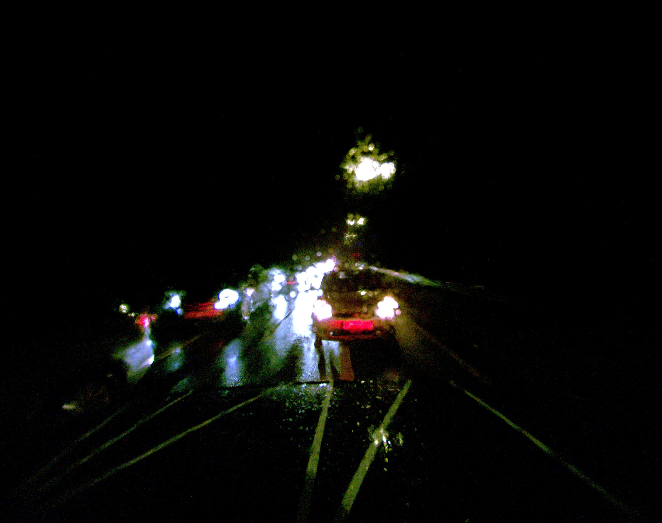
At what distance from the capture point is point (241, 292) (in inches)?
255

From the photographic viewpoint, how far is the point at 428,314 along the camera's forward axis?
22.5 ft

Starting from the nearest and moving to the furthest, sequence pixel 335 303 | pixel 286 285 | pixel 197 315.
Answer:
pixel 335 303, pixel 197 315, pixel 286 285

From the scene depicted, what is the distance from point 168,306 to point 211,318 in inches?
42.2

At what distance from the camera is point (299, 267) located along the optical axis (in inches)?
541

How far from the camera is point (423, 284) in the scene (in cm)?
962

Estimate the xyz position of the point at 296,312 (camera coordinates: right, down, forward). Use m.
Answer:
(-1.23, 1.66, 8.02)

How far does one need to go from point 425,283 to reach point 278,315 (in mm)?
5803

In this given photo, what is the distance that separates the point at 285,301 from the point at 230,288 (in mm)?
6858

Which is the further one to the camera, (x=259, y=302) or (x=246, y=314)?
(x=259, y=302)

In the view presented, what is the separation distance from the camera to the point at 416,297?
30.9 ft

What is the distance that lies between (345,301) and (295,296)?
9661 mm

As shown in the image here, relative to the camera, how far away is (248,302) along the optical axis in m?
6.66

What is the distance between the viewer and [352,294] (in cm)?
605

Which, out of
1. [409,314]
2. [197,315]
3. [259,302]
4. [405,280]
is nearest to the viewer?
[197,315]

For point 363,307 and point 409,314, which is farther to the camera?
point 409,314

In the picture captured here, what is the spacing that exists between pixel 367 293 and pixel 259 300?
3690 mm

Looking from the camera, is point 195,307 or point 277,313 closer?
point 195,307

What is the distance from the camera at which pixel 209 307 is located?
5605 millimetres

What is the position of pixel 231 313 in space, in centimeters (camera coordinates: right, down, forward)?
(-252, 123, 579)

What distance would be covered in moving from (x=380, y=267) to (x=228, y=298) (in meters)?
15.9

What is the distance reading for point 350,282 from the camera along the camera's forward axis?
5.60 meters

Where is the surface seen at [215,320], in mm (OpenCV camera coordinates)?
(-2822, 1353, 5595)
